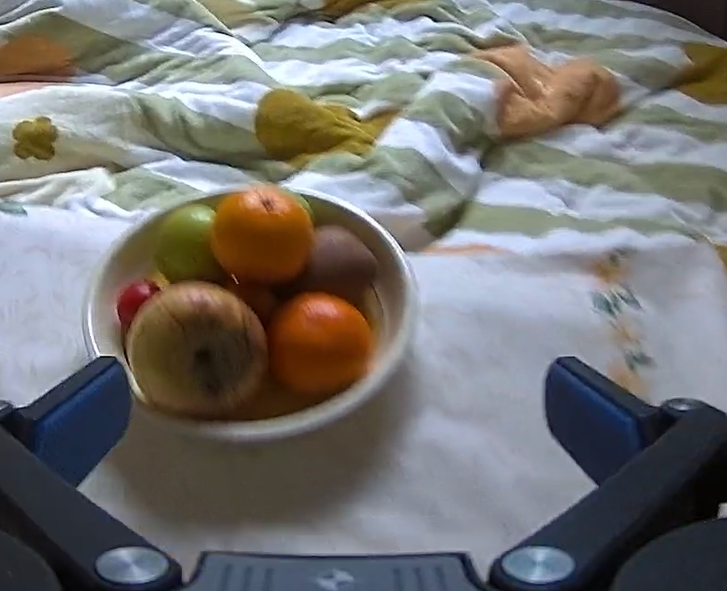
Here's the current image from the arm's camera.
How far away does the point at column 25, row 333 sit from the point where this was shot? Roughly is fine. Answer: ~0.40 meters.
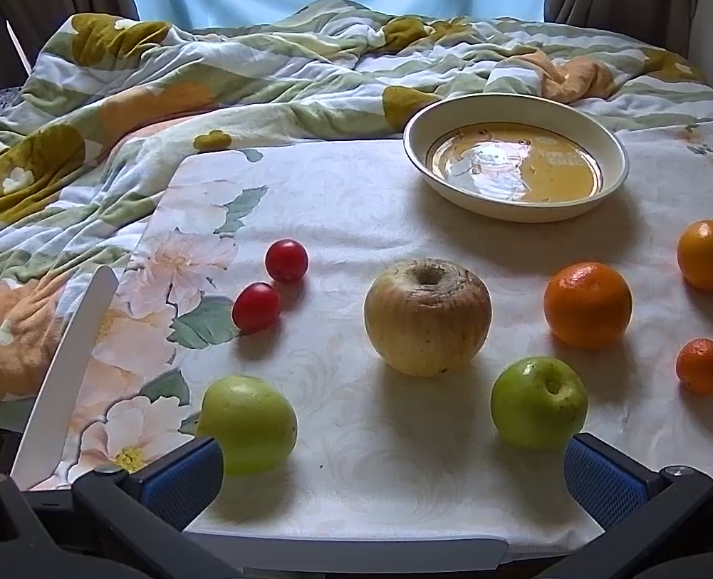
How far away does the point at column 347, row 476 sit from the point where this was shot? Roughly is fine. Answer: ~0.27 meters.
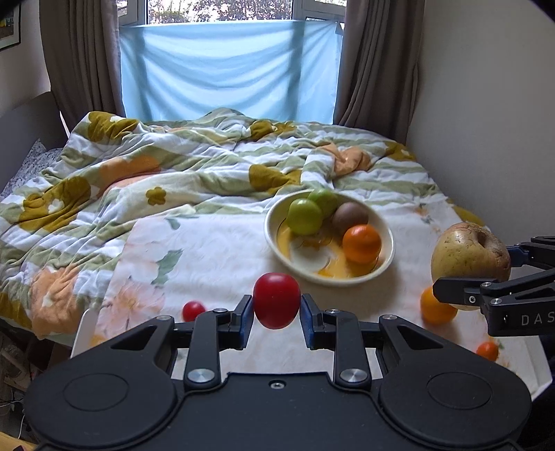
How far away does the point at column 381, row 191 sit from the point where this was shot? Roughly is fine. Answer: ~0.84 meters.
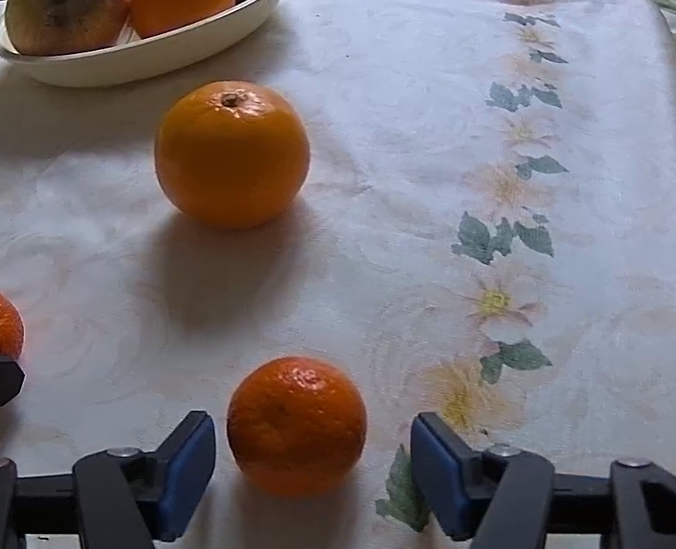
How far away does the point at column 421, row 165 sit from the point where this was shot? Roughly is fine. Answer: ~0.24 meters.
